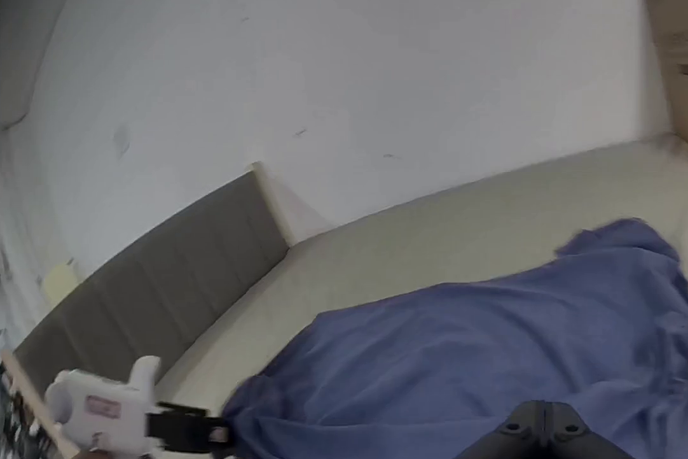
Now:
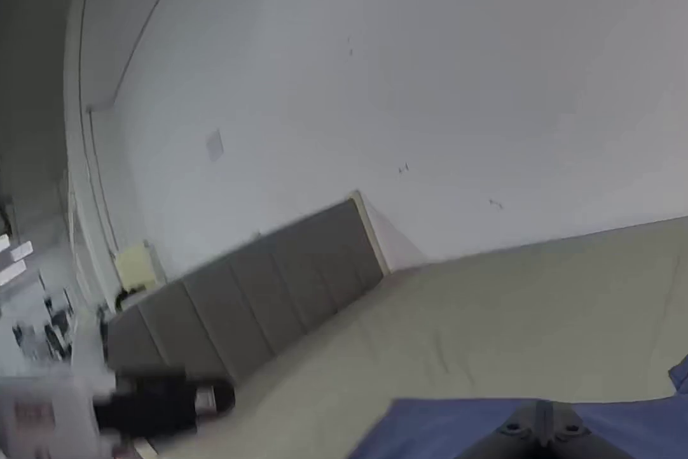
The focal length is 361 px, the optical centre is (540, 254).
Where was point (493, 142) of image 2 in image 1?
[385, 95]
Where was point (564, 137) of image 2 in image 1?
[455, 82]
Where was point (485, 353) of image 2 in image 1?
[373, 303]
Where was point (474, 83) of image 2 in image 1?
[363, 37]
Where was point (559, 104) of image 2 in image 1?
[449, 49]
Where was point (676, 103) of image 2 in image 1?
[569, 38]
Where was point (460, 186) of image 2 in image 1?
[356, 144]
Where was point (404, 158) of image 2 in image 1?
[299, 123]
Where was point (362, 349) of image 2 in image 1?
[264, 320]
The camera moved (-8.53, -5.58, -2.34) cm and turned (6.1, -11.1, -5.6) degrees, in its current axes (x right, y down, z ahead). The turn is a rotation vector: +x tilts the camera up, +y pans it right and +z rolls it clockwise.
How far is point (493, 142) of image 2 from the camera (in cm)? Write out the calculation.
Same point in image 1: (385, 95)
Lens distortion: too large to triangulate
Estimated depth ≈ 119.5 cm
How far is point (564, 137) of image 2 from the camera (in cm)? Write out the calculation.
Same point in image 1: (455, 82)
Lens distortion: too large to triangulate
Estimated depth ≈ 113.4 cm
